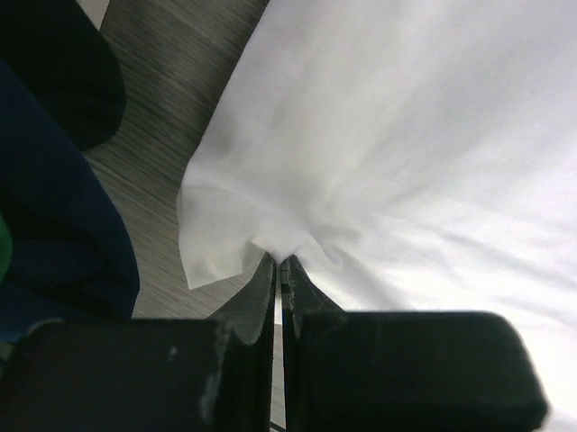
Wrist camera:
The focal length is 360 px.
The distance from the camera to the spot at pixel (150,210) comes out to 7 inches.
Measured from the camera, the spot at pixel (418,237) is 7 inches away.
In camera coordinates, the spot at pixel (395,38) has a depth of 5 inches.
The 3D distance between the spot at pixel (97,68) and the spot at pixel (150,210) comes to 3 inches.
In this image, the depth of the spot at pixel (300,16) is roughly 5 inches.
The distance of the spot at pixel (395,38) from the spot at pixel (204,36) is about 3 inches.
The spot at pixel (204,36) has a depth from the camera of 5 inches.
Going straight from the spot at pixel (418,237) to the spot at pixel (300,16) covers 4 inches.
